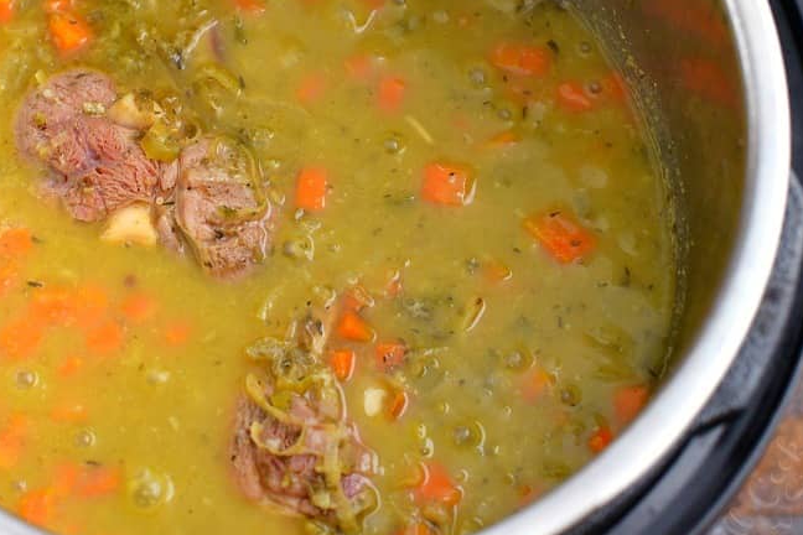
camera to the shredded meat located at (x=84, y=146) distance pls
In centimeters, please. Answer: 58.1 centimeters.
